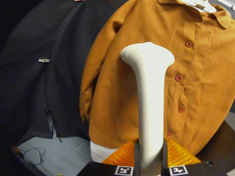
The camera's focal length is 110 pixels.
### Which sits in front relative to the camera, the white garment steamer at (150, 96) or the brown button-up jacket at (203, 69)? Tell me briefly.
That would be the white garment steamer.

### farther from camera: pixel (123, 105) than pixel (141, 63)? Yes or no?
yes

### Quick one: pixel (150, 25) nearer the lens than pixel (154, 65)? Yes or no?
no

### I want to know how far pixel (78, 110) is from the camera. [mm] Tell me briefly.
Roughly 856 mm from the viewpoint.

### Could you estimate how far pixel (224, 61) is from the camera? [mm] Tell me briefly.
The depth is 159 mm.

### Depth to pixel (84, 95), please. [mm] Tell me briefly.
The depth is 323 mm.

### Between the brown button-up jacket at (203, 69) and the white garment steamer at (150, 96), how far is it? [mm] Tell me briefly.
They're about 176 mm apart.

